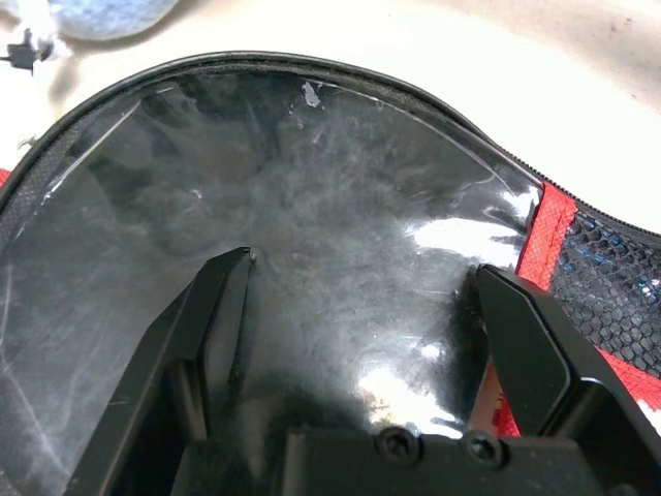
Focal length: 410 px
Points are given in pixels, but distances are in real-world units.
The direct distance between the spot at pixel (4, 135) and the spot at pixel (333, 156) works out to 12 cm.
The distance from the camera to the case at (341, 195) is 14 cm.
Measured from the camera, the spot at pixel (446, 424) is 12 cm away.
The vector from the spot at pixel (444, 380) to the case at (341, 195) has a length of 7 cm.
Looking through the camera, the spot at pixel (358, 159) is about 14 cm away.
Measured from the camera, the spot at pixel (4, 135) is 14 cm away.
